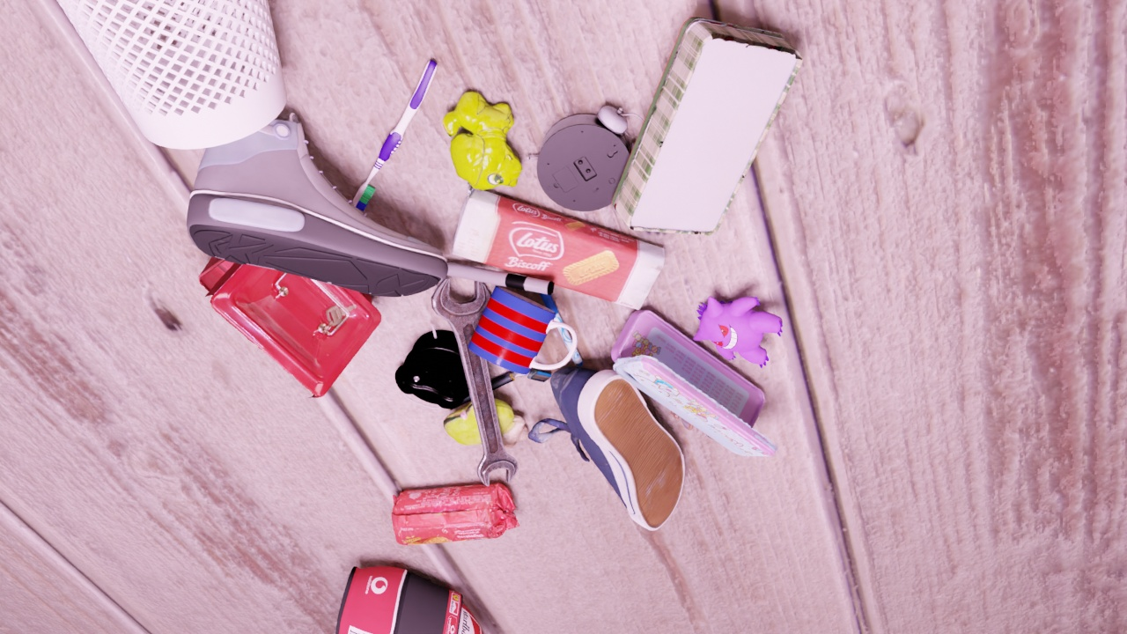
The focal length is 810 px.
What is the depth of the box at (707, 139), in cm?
76.8
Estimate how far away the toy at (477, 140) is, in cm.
80.9
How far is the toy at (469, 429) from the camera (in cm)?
102.6
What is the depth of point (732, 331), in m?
0.892
